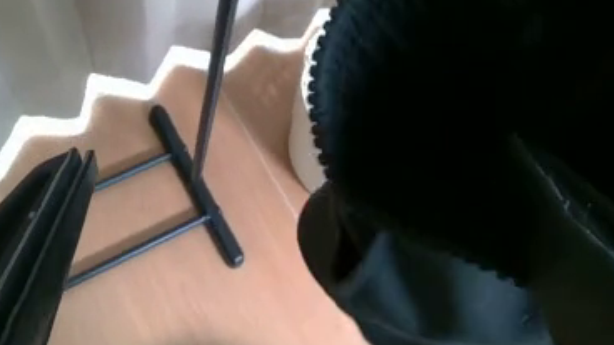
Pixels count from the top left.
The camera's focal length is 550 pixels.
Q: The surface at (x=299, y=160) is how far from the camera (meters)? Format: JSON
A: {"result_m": 1.2}
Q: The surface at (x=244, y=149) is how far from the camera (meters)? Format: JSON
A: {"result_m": 1.3}
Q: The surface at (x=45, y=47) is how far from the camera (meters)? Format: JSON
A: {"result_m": 0.9}
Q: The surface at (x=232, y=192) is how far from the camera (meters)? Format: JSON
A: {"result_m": 1.2}
